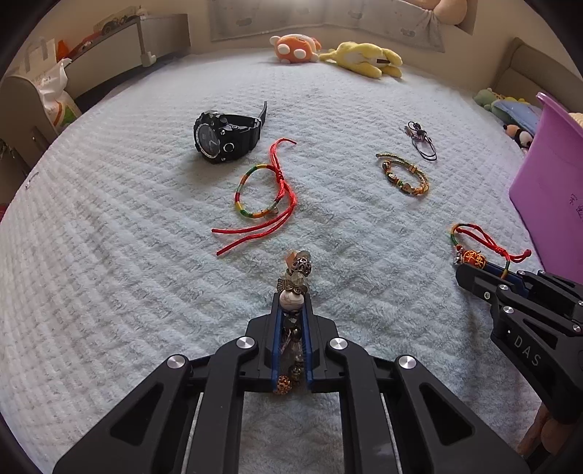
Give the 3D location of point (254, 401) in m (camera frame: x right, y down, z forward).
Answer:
(-0.020, 0.082, 0.095)

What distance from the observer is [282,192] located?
0.17 metres

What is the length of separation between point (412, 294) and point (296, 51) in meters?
0.65

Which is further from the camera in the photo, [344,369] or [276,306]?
[276,306]

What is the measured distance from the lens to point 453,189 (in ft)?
0.66

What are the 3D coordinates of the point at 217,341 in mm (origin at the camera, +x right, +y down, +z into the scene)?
(-41, 54, 111)

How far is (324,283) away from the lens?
0.436 feet

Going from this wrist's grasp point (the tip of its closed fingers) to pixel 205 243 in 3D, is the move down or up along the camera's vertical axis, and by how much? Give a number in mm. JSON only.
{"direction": "up", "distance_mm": 35}

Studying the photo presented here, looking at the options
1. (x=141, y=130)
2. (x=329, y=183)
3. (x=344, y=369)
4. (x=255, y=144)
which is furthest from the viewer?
(x=141, y=130)

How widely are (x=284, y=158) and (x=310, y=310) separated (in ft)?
0.50

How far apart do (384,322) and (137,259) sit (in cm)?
17.3

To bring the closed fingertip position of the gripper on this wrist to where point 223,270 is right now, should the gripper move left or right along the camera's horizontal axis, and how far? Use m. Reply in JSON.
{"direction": "left", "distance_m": 0.043}

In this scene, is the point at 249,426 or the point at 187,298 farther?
the point at 187,298

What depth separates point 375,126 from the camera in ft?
0.86

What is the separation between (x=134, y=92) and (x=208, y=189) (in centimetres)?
59.4

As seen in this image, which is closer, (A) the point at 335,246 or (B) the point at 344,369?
(B) the point at 344,369

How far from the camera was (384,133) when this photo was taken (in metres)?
0.25

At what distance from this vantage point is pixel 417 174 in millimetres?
204

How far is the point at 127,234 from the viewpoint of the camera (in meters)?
0.15

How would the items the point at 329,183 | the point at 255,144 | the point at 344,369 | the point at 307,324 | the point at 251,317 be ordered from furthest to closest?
the point at 255,144, the point at 329,183, the point at 251,317, the point at 307,324, the point at 344,369

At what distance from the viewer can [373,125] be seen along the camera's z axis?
265 millimetres

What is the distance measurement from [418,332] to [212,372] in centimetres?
11.8

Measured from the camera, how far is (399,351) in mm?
110

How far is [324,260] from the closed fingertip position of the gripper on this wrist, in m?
0.03

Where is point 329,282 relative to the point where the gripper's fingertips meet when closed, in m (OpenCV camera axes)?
(0.023, -0.011, 0.003)

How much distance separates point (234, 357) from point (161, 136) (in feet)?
0.95

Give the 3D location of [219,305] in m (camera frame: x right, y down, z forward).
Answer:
(-0.042, 0.036, 0.123)
